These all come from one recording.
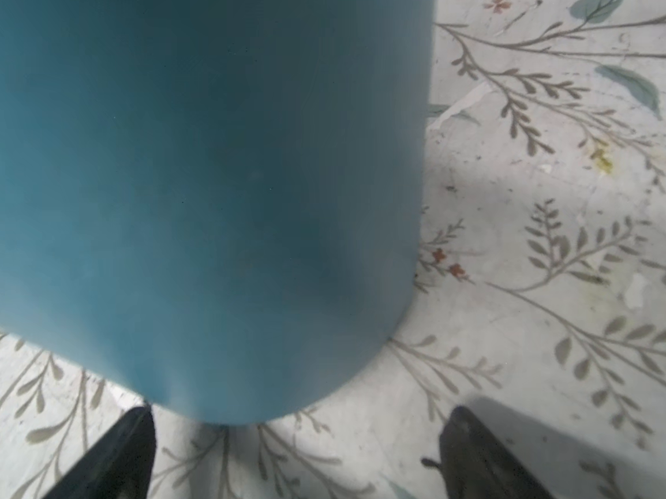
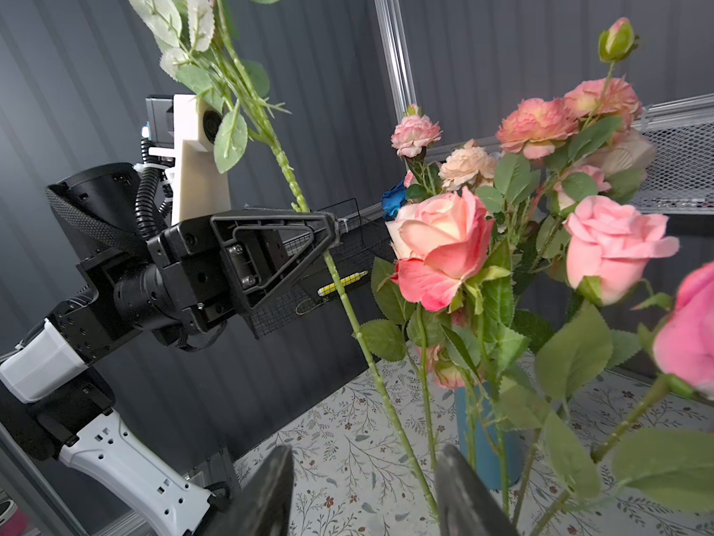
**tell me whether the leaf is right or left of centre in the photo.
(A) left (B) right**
(B)

